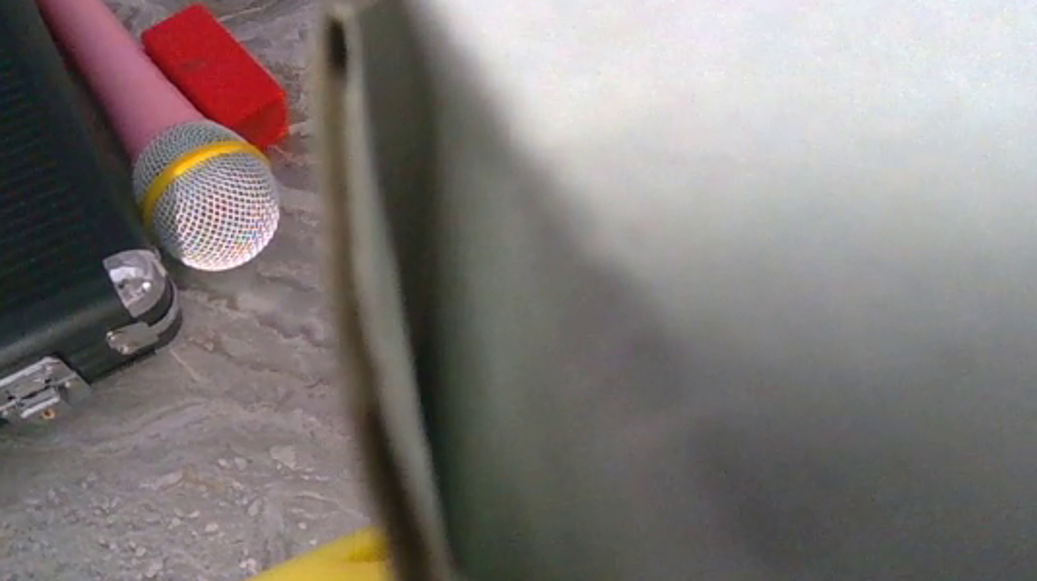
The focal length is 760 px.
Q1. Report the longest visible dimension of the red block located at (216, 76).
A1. 6.8 cm.

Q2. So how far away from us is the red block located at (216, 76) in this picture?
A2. 30.6 cm.

